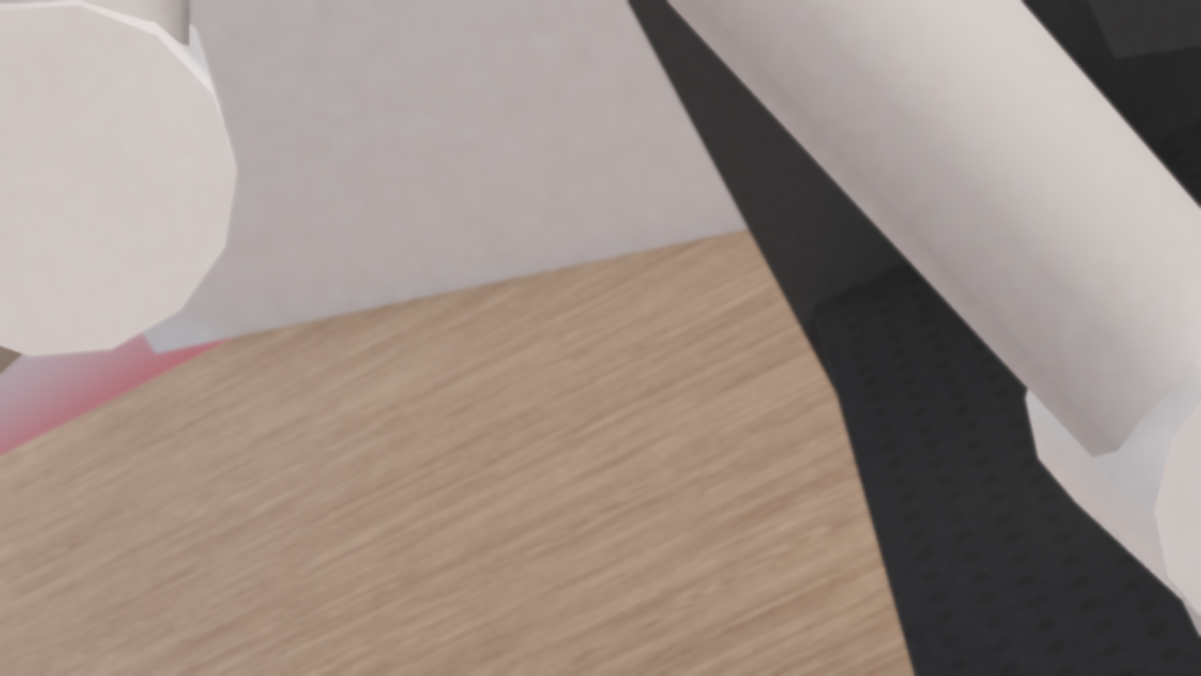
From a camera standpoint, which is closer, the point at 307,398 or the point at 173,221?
the point at 173,221

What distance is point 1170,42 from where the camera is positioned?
0.999 metres

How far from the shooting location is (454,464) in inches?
157.20

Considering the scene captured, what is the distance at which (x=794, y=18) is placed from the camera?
54.6cm

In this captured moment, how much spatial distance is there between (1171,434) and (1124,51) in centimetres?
46.8

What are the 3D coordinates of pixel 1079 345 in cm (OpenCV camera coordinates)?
(11.0, 0.2, 58.2)

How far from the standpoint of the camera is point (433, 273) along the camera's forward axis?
15.595 ft

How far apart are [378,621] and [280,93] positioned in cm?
139.8

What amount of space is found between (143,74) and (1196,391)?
24.7cm

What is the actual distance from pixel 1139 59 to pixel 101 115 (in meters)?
0.862

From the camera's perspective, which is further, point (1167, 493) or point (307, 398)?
point (307, 398)

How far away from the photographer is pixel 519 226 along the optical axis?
4556mm

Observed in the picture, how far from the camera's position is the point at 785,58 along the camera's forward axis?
0.554m

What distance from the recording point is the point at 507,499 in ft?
12.370

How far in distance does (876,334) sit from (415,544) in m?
2.567

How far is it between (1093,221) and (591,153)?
3.797 meters

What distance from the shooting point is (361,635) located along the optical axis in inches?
141.86

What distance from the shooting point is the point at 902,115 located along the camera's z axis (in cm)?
55.6

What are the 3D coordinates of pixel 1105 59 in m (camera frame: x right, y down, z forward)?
(0.261, -0.144, 1.304)

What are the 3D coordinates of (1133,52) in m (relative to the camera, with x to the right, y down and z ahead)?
(0.214, -0.115, 1.014)
